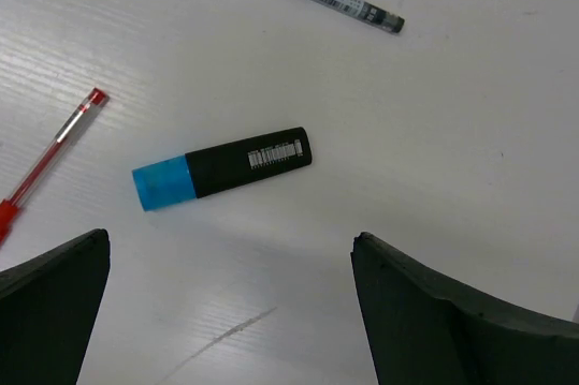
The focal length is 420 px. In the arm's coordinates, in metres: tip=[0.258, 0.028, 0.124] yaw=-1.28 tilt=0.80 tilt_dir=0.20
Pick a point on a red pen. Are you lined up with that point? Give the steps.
Red pen: pixel (19, 191)
Spot straight below the gripper: (220, 204)
Offset right in the picture ≈ -0.117 m
Offset up in the picture ≈ 0.010 m
Picture right, in the arm's axes = (cos(yaw), sin(yaw)) = (cos(-1.28), sin(-1.28)) = (0.287, -0.958)
Picture up, in the arm's axes = (-sin(yaw), cos(yaw)) = (0.958, 0.287)
Move = offset right * picture right + offset up * picture up = -0.117 * (0.287, -0.958) + 0.010 * (0.958, 0.287) = (-0.024, 0.115) m
Target = tip + move = (0.258, 0.028) + (-0.024, 0.115) = (0.234, 0.143) m
Length of the move = sqrt((-0.024)^2 + 0.115^2) = 0.117 m
Lined up (within 0.02 m)? 0.117 >= 0.02, so no
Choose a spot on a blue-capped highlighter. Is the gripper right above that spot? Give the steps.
Blue-capped highlighter: pixel (223, 167)
Spot straight below the gripper: (220, 204)
Offset right in the picture ≈ 0.002 m
Offset up in the picture ≈ 0.023 m
Picture right, in the arm's axes = (cos(yaw), sin(yaw)) = (cos(-1.28), sin(-1.28)) = (0.287, -0.958)
Picture up, in the arm's axes = (-sin(yaw), cos(yaw)) = (0.958, 0.287)
Move = offset right * picture right + offset up * picture up = 0.002 * (0.287, -0.958) + 0.023 * (0.958, 0.287) = (0.023, 0.005) m
Target = tip + move = (0.258, 0.028) + (0.023, 0.005) = (0.281, 0.033) m
Length of the move = sqrt(0.023^2 + 0.005^2) = 0.024 m
Lined up (within 0.02 m)? 0.024 >= 0.02, so no
